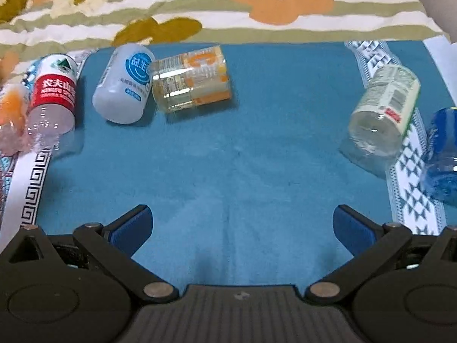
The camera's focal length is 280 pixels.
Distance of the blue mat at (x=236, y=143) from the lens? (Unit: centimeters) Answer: 28.7 centimeters.
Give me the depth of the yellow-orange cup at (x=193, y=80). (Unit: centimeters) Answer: 26.5 centimeters.
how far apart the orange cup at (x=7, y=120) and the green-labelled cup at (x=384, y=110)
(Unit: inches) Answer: 16.0 inches.
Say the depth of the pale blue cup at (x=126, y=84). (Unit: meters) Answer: 0.261 meters.
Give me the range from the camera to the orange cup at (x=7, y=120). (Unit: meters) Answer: 0.250 meters.
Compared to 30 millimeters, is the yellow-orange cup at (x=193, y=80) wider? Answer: Yes.
